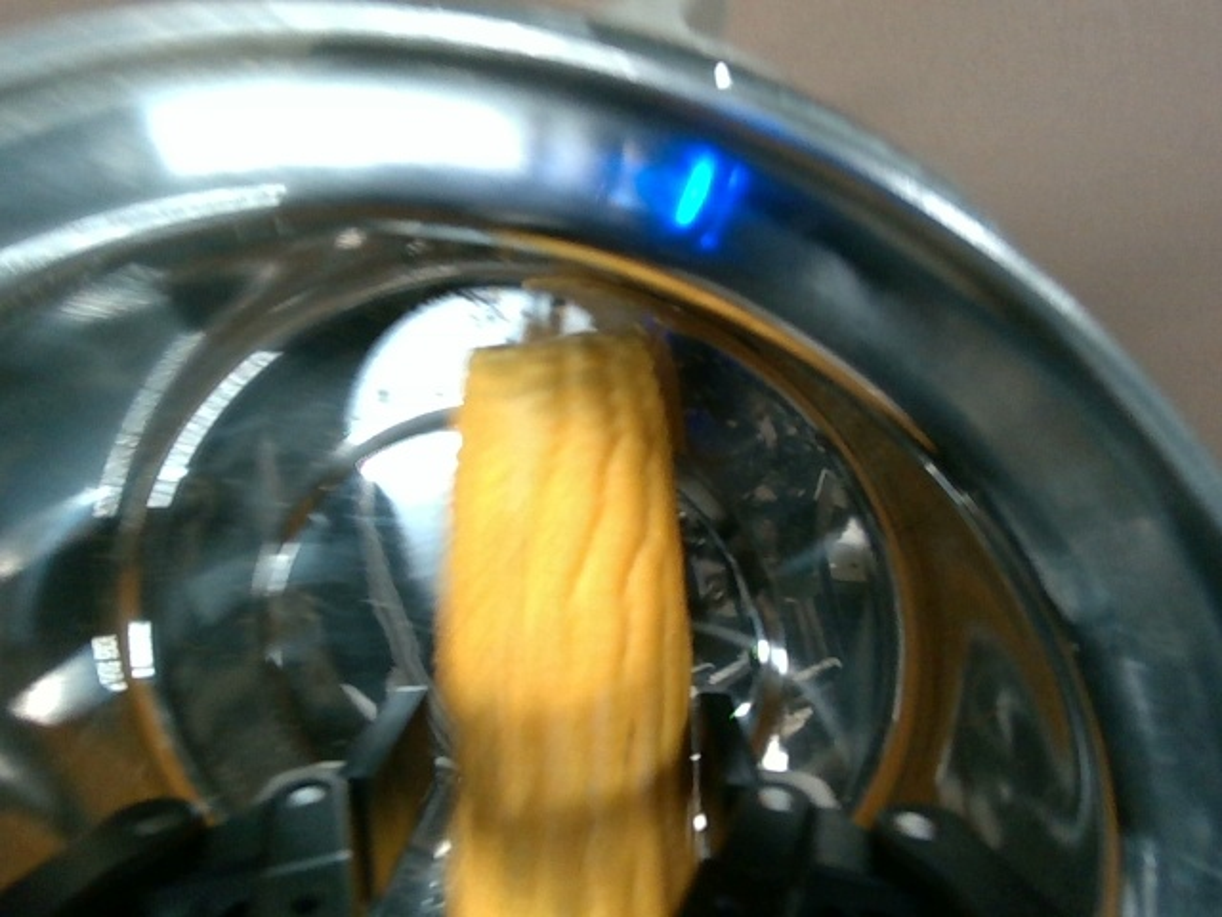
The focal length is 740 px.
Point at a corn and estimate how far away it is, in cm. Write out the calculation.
Pixel: (564, 612)
Edges: (438, 626), (689, 621)
Size in the image = √((689 - 438)² + (626 - 621)²) = 251 px
Actual size ≈ 5.1 cm
Depth = focal length · actual size / size in the image = 740 · 5.1 / 251 = 15.0 cm
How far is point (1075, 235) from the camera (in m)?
0.193
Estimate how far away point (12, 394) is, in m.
0.155
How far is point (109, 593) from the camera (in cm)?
19.5
